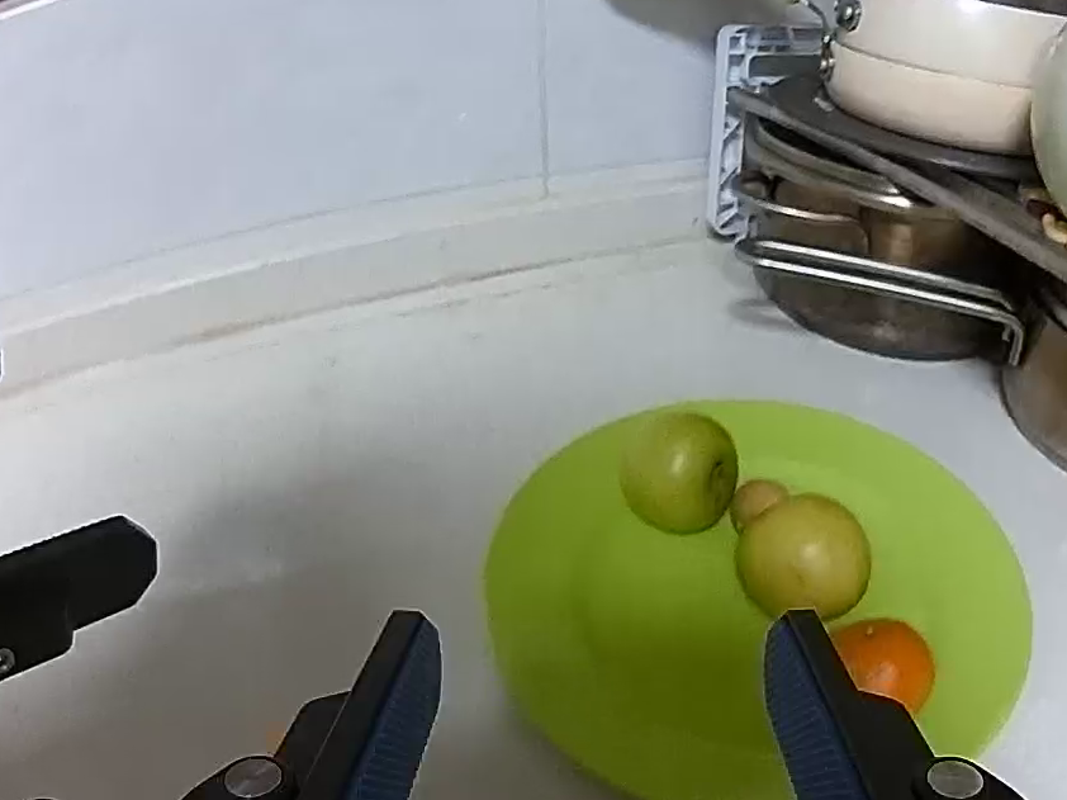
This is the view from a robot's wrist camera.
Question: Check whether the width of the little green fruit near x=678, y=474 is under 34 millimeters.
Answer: no

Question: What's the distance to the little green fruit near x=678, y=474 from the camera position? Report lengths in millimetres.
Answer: The little green fruit near x=678, y=474 appears at a camera distance of 312 millimeters.

